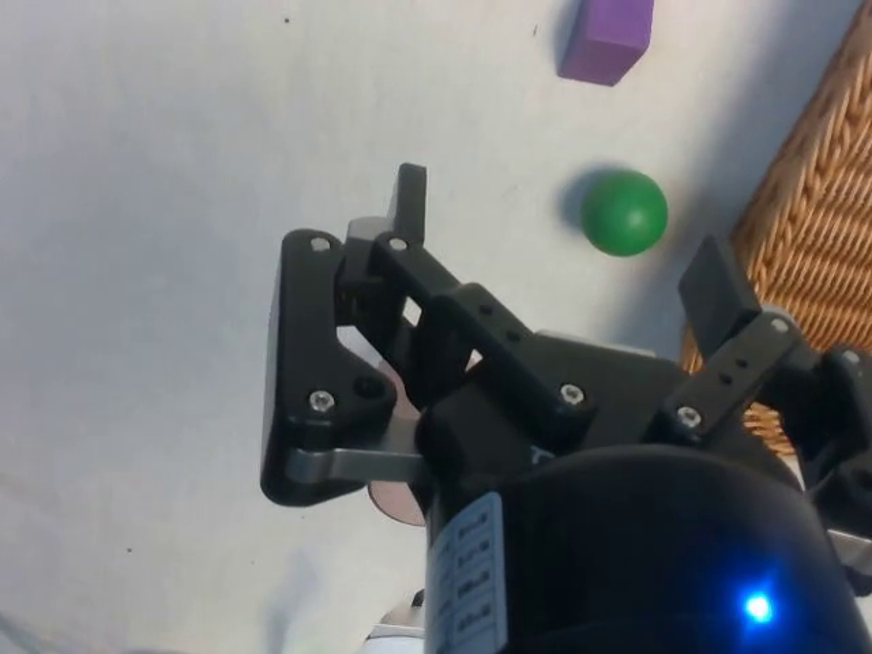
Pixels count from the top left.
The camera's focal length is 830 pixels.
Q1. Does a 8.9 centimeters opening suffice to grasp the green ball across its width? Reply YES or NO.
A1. YES

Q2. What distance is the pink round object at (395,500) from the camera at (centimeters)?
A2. 44

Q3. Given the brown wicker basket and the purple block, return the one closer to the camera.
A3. purple block

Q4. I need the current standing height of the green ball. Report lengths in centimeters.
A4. 4

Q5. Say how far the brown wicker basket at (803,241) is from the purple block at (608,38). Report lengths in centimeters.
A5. 17

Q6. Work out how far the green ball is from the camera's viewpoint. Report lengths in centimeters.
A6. 41

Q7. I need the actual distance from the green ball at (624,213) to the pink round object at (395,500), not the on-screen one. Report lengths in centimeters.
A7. 19

